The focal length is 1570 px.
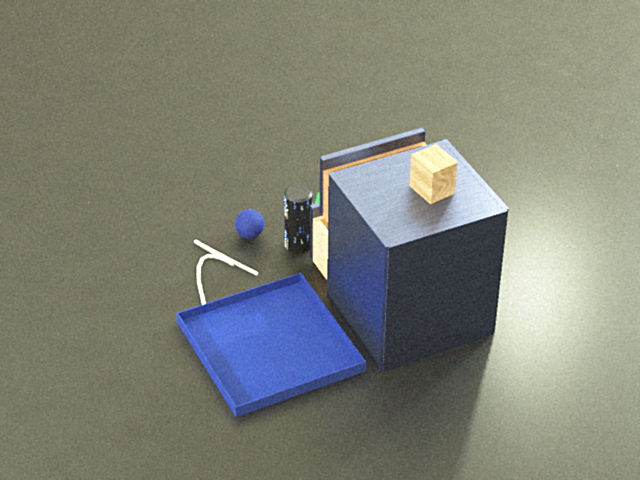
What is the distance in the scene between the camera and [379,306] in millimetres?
2682

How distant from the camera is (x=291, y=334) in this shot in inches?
111.60

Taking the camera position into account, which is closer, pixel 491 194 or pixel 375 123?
pixel 491 194

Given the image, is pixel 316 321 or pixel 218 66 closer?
pixel 316 321

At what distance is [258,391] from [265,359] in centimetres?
7.9

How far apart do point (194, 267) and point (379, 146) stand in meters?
0.439

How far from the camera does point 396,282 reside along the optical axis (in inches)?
103.92

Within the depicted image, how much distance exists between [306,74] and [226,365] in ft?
3.011

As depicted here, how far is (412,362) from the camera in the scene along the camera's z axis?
2787mm

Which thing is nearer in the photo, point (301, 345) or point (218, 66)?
point (301, 345)

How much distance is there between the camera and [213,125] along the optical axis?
3320 mm

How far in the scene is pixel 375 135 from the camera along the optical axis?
3297 mm

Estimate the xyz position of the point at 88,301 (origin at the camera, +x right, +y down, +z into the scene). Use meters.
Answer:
(-0.428, 0.114, 2.902)

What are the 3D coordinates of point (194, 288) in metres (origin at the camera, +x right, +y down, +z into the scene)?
(-0.234, 0.090, 2.931)

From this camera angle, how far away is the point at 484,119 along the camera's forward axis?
10.969 ft

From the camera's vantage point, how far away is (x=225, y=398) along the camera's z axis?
271.1 centimetres

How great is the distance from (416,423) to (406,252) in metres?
0.301

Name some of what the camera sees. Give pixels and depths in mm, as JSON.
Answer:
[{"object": "tray", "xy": [270, 343], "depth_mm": 2817}, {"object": "block", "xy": [433, 174], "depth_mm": 2626}]
